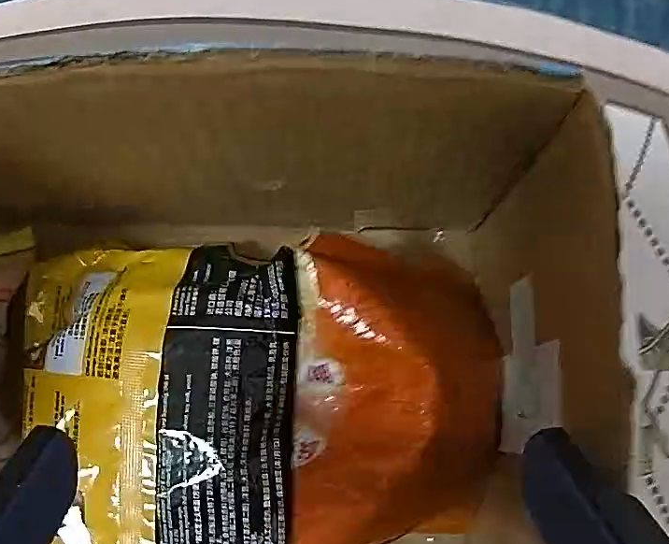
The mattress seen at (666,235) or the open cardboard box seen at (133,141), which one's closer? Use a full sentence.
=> Of the open cardboard box seen at (133,141) and the mattress seen at (666,235), the shallower in depth is the open cardboard box.
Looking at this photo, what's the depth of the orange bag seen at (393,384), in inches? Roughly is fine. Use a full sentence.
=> Measured from the camera, the orange bag seen at (393,384) is 6 inches away.
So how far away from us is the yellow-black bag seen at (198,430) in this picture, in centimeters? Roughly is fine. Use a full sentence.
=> Along the camera's viewing axis, the yellow-black bag seen at (198,430) is 18 centimeters out.
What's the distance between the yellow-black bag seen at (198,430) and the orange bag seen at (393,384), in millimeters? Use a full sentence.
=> The yellow-black bag seen at (198,430) and the orange bag seen at (393,384) are 65 millimeters apart.
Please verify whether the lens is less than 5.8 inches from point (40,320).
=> No.
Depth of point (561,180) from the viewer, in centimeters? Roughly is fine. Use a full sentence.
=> The z-distance from the camera to point (561,180) is 15 centimeters.
